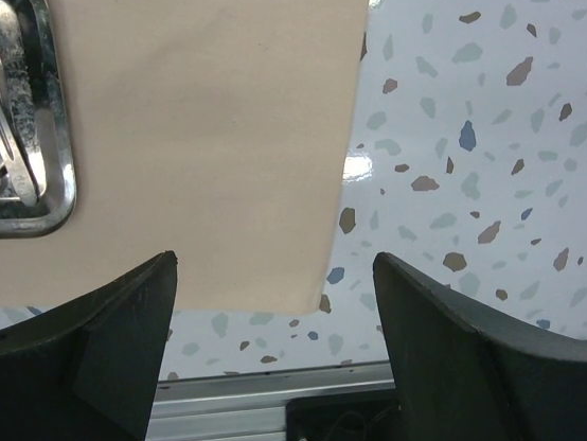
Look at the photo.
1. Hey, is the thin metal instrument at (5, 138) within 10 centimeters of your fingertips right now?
nope
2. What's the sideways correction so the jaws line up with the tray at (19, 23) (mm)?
left by 145 millimeters
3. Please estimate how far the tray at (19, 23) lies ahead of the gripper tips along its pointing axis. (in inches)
approximately 6 inches
